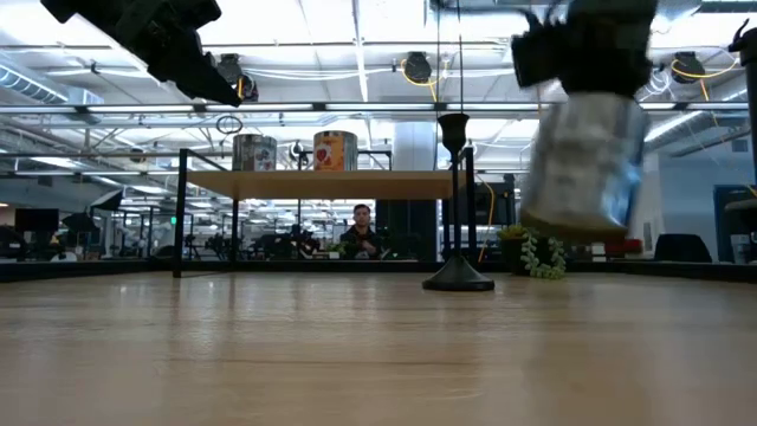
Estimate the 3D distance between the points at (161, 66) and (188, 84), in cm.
3.0
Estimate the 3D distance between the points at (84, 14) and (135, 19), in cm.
12.5
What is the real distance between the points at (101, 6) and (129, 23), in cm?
9.9
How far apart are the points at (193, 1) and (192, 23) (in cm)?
3.8
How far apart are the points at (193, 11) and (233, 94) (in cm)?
10.4
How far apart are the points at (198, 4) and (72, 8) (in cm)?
13.3
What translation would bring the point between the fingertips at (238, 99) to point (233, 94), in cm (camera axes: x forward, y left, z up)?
-1.6, -0.1, 0.2
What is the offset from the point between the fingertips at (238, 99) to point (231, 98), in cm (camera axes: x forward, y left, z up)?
-1.6, 0.2, -0.3
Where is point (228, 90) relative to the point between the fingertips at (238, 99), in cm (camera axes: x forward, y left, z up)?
-1.9, 0.4, 0.5
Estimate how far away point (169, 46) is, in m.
0.39
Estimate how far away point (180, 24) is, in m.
0.44
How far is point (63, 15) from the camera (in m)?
0.42
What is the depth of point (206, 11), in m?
0.45
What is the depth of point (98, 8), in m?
0.40
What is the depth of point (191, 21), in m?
0.45
